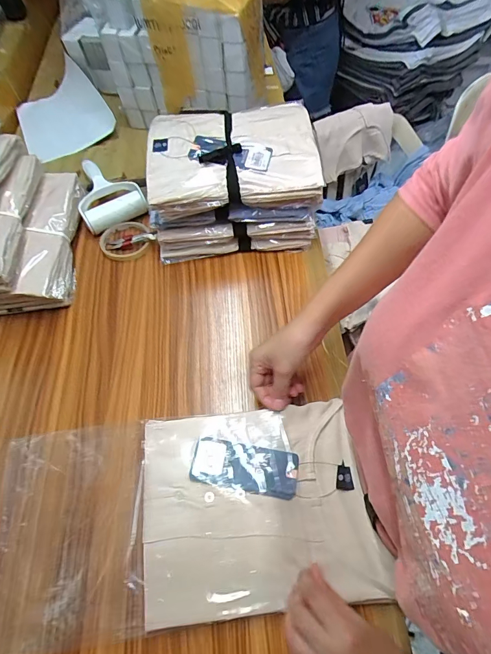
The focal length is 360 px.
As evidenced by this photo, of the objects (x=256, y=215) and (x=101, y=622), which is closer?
(x=101, y=622)

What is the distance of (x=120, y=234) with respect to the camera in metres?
0.653

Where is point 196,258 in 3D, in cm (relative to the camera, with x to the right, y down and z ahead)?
(-8.3, -11.6, 61.4)

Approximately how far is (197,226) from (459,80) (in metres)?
1.606

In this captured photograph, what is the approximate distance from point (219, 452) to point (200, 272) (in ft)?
1.005

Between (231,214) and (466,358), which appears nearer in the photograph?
(466,358)

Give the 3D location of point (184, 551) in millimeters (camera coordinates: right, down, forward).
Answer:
(-66, 242, 390)

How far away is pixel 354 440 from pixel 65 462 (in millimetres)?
342

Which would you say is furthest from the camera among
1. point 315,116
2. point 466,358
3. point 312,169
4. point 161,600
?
point 315,116

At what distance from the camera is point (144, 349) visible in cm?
54.8

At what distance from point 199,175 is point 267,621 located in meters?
0.556

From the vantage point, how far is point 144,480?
16.70 inches

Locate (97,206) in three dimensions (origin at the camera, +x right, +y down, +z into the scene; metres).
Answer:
(-0.262, -0.214, 0.641)

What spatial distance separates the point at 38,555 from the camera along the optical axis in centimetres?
40.1

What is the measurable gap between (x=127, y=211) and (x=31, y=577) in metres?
0.549

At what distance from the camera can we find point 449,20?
133.8 centimetres

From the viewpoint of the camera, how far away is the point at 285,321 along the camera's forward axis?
1.829 ft

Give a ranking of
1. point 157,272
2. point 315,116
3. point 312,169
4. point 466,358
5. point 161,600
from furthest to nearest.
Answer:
point 315,116
point 157,272
point 312,169
point 161,600
point 466,358

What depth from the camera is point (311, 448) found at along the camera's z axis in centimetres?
43.5

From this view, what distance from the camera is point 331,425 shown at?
44.9 cm

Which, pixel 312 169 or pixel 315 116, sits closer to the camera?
pixel 312 169

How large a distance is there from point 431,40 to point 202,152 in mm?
1345

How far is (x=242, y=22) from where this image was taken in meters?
0.594
